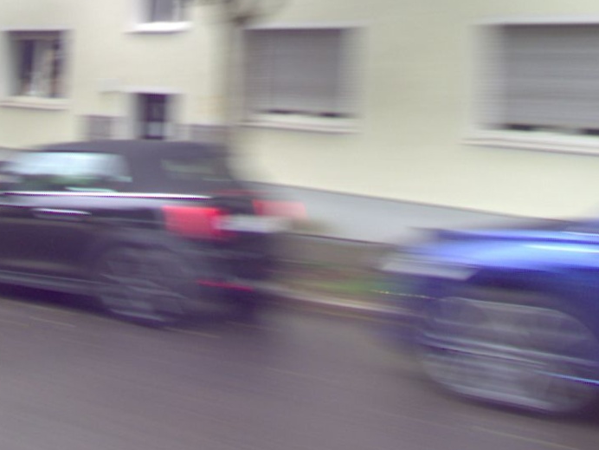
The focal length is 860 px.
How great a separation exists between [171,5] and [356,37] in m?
3.88

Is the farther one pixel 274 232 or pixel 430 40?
pixel 430 40

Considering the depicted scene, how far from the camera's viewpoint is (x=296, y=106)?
1350 cm

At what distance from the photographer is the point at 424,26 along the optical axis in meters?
12.1

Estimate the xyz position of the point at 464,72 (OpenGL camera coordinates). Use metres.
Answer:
(2.15, 1.98, -11.85)

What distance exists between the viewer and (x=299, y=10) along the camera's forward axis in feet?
42.9

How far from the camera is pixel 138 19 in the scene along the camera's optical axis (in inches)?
592

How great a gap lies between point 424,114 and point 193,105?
402cm

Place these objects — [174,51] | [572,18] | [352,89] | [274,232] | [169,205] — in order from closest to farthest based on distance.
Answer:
[169,205], [274,232], [572,18], [352,89], [174,51]

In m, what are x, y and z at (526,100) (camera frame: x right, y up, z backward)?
(2.88, 1.59, -11.72)

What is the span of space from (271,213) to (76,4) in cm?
995

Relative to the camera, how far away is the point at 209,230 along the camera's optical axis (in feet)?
21.6

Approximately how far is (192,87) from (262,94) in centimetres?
128

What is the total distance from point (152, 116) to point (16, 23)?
4080 millimetres

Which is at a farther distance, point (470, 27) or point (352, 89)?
point (352, 89)

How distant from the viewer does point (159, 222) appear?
21.5 feet

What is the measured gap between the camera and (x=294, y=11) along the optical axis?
13124 mm

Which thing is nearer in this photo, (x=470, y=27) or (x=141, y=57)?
(x=470, y=27)

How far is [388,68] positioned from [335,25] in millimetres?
1065

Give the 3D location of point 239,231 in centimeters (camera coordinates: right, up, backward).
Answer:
(-48, -5, -689)

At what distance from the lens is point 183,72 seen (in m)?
14.3

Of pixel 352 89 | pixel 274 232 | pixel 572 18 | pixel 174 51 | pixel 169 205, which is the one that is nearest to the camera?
pixel 169 205

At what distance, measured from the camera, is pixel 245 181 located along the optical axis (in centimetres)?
727
